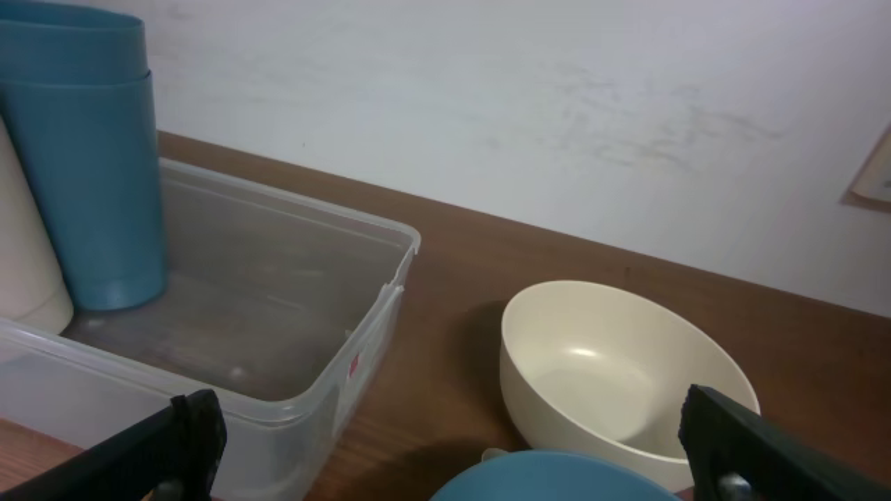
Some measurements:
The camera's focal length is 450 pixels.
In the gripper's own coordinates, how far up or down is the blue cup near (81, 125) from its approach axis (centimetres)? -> The up/down offset of the blue cup near (81, 125) from the tool axis, in gripper coordinates, is 2.8 centimetres up.
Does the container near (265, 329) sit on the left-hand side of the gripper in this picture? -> Yep
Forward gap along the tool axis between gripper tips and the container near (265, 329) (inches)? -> 8.9 inches.
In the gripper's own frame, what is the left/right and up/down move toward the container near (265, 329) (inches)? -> You'd move 5.6 inches to the left and 5.3 inches down.
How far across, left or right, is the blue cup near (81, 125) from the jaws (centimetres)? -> Approximately 21.3 centimetres to the left.
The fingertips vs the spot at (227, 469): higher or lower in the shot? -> The fingertips are higher in the shot.
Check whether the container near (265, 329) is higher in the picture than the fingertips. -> Yep.
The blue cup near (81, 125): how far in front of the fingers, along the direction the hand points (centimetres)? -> I'd say 19.6 centimetres.
